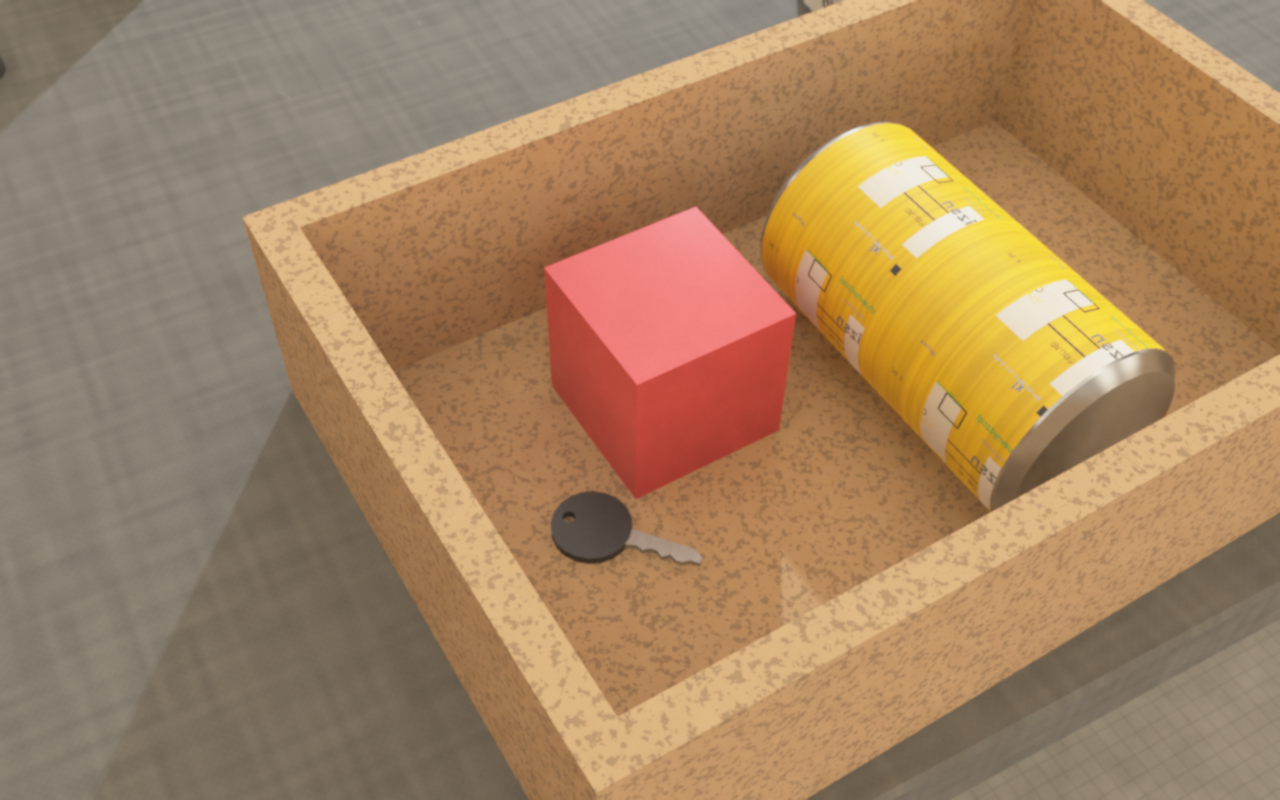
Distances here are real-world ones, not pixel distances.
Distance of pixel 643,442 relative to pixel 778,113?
136mm
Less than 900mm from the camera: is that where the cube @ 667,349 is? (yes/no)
Yes
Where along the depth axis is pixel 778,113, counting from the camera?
455mm
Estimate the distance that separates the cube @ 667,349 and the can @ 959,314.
82mm
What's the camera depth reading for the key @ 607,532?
396mm
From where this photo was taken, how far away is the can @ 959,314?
376mm
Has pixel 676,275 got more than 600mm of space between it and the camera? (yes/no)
No
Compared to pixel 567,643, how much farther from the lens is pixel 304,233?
88mm
